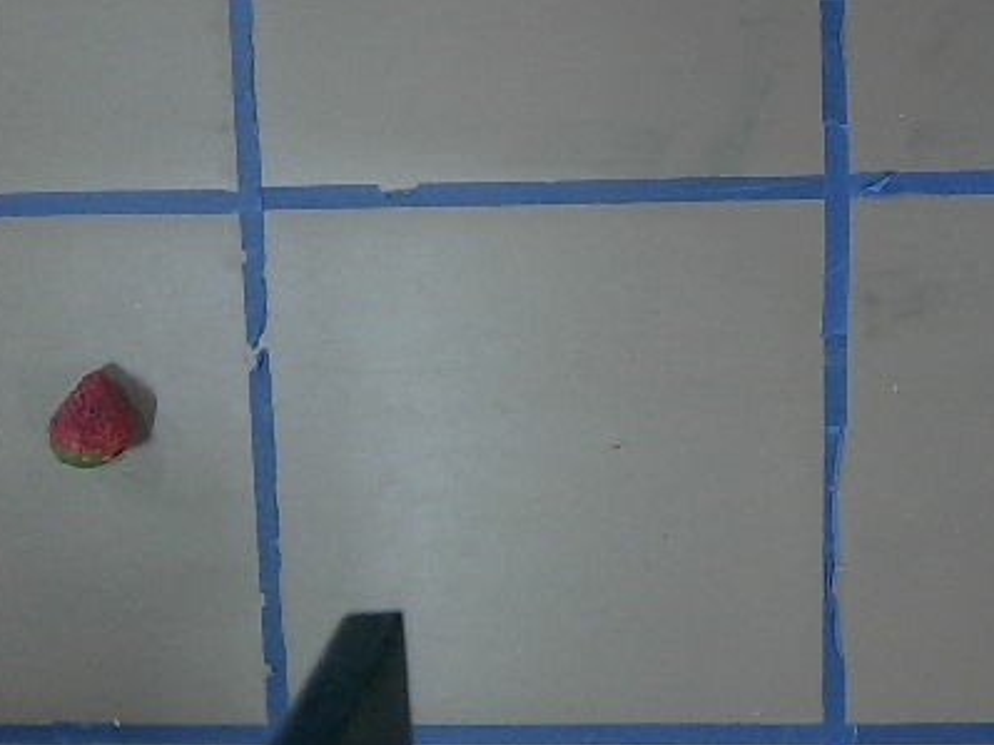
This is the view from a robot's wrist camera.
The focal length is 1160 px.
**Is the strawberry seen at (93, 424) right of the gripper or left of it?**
Left

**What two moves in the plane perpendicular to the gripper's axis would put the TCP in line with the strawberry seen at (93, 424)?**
0.246 meters left; 0.058 meters down

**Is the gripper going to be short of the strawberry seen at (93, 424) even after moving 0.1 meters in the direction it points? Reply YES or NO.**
YES

